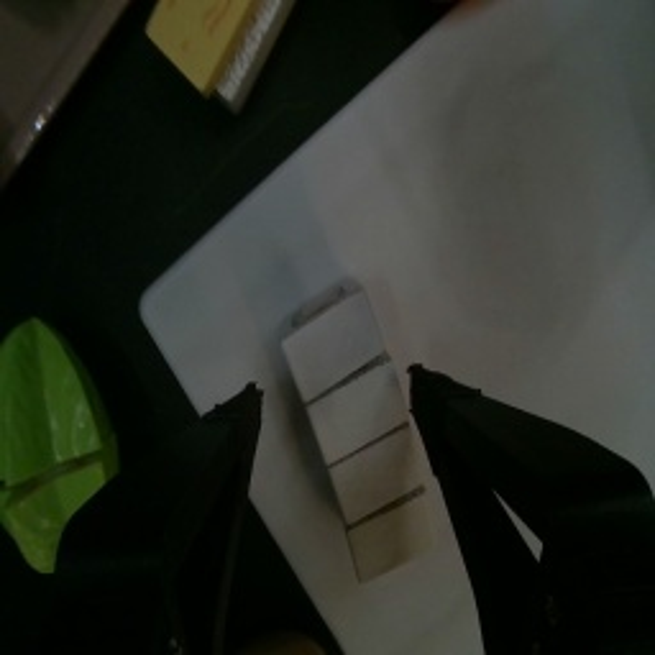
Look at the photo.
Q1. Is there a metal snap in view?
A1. no

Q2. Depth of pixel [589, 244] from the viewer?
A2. It's 18.6cm away.

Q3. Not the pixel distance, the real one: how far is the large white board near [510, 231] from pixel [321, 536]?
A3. roughly 14.2cm

